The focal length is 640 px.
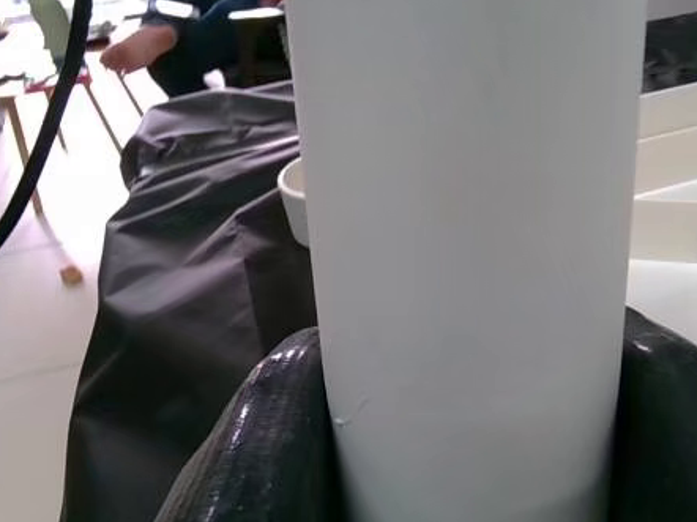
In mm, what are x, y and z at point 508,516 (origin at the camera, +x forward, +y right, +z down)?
(66, 17, 27)

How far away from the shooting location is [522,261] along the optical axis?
0.193 feet

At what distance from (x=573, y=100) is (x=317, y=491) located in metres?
0.046

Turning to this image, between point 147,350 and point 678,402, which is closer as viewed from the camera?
point 678,402

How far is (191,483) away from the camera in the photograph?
6.2cm

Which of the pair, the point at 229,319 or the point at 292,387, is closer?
the point at 292,387

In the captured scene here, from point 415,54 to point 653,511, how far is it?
0.167 feet

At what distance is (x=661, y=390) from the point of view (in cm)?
6.3

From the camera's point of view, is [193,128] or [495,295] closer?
[495,295]

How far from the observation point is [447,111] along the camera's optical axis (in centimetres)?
5.7

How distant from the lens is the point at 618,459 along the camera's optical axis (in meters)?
0.069

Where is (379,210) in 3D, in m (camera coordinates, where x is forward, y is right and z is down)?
(0.061, 0.003, -0.005)

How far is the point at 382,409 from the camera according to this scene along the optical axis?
66 millimetres

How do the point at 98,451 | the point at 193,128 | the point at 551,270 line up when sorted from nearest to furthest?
the point at 551,270
the point at 98,451
the point at 193,128

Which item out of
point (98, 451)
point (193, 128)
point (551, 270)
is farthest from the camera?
point (193, 128)

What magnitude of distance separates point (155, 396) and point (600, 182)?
0.247 meters

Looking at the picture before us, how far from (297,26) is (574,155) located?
0.099 feet

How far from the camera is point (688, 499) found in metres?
0.056

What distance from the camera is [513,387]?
0.202ft

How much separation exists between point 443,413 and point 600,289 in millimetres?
20

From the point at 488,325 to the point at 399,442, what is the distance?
0.63 inches

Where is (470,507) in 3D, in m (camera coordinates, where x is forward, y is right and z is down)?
(0.066, 0.013, 0.026)

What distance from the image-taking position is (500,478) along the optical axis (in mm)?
64
